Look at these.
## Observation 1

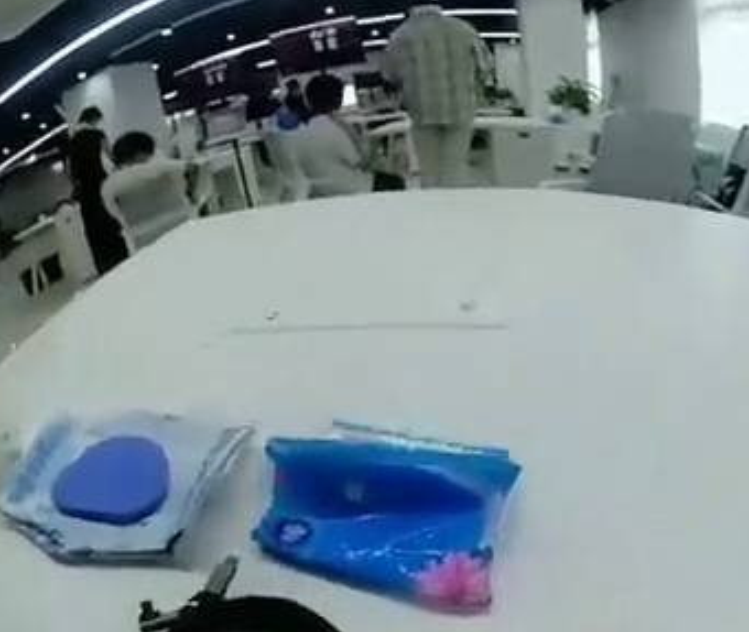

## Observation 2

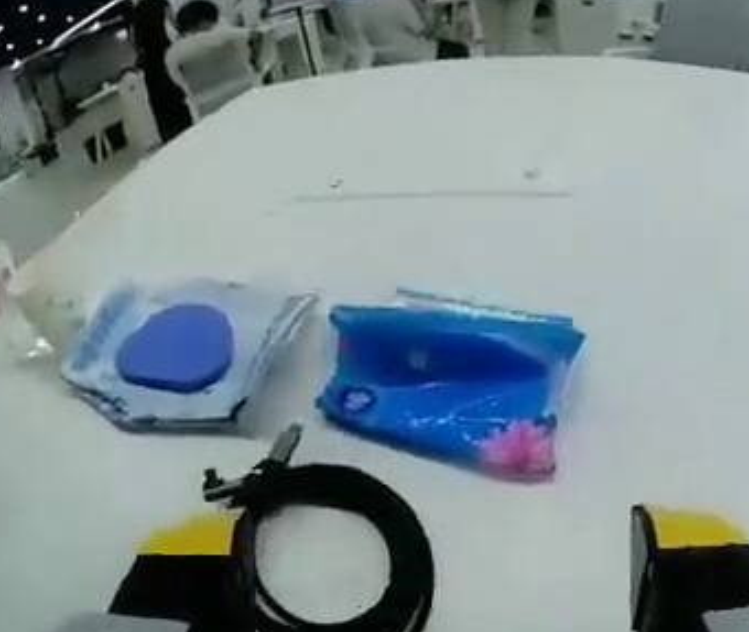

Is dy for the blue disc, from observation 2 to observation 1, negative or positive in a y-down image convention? positive
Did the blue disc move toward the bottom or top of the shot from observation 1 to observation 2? top
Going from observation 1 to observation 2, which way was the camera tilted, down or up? down
